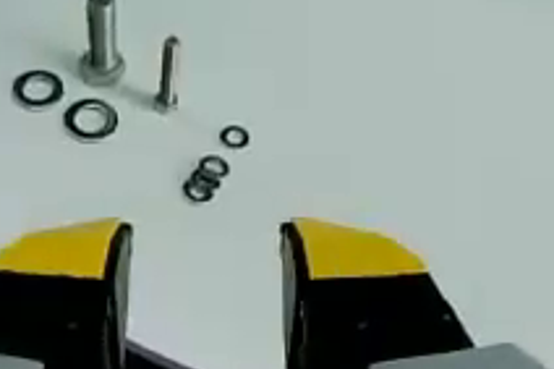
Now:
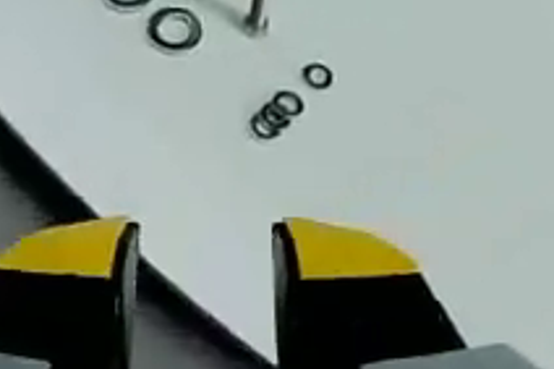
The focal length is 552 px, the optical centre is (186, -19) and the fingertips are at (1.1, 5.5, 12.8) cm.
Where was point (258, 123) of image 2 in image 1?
[191, 189]
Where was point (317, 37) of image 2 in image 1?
[227, 103]
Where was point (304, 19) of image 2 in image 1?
[211, 92]
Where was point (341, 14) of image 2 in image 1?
[244, 78]
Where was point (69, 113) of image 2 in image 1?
[4, 212]
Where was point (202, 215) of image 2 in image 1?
[156, 279]
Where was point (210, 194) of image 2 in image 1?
[157, 259]
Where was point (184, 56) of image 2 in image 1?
[103, 142]
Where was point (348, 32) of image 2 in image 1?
[254, 94]
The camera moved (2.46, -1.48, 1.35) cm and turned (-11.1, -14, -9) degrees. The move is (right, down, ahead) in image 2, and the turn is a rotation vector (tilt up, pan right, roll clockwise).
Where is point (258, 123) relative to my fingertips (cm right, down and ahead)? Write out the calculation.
Same point in image 1: (191, 189)
Lens distortion: too large to triangulate
Depth ≈ 31.4 cm
Right of the camera ≈ 4.2 cm
Down from the camera ≈ 8.3 cm
Offset = (right, down, depth) - fingertips = (4.2, 8.3, 31.4) - (1.1, 5.5, 12.8) = (3.1, 2.8, 18.6) cm
If I closed now, would that point be between the fingertips? no
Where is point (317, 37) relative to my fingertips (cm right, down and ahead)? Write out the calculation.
Same point in image 1: (227, 103)
Lens distortion: too large to triangulate
Depth ≈ 35.6 cm
Right of the camera ≈ 8.7 cm
Down from the camera ≈ 3.7 cm
Offset = (right, down, depth) - fingertips = (8.7, 3.7, 35.6) - (1.1, 5.5, 12.8) = (7.6, -1.8, 22.8) cm
If I closed now, would that point be between the fingertips? no
